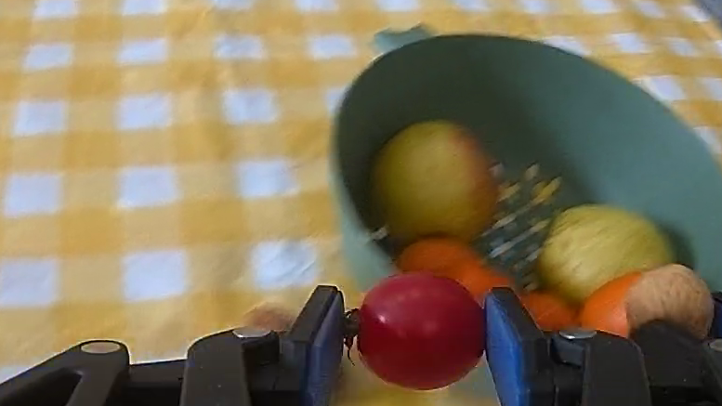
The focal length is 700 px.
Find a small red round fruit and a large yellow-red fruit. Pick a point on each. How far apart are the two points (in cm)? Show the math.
Small red round fruit: at (420, 331), depth ≈ 14.1 cm
Large yellow-red fruit: at (430, 176), depth ≈ 31.8 cm
Difference in the image plane ≈ 2.4 cm
Depth difference = 31.8 − 14.1 = 17.7 cm
Distance = √(difference in the image plane² + depth difference²) = √(2.4² + 17.7²) = 17.9 cm
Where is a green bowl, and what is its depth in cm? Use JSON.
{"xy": [539, 104], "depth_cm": 38.5}
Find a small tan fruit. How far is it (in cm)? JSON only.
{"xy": [674, 293], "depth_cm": 18.5}
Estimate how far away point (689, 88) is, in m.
0.53
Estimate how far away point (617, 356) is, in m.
0.10
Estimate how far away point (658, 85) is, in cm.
51.6
